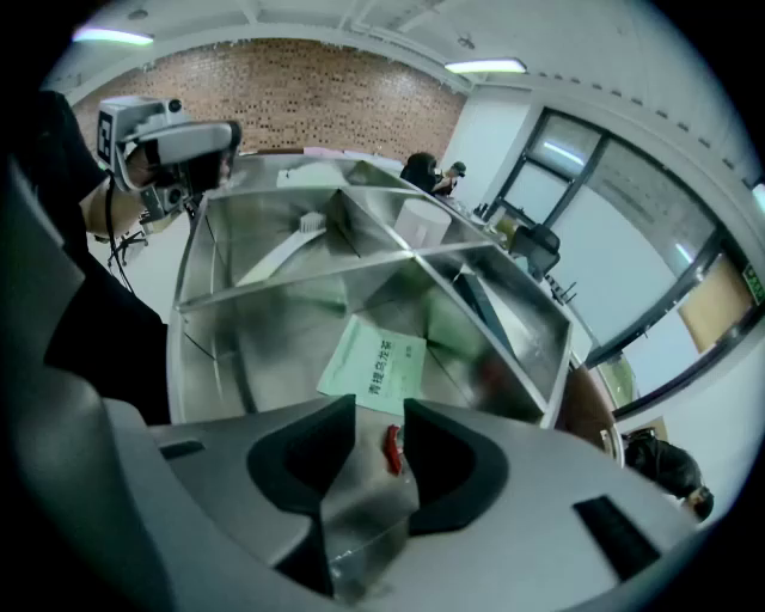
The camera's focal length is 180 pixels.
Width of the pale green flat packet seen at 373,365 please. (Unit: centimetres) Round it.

Roughly 9cm.

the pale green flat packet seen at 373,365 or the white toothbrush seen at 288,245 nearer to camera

The pale green flat packet sits closer.

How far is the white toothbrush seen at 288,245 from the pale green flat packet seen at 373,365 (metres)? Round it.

Roughly 0.20m.

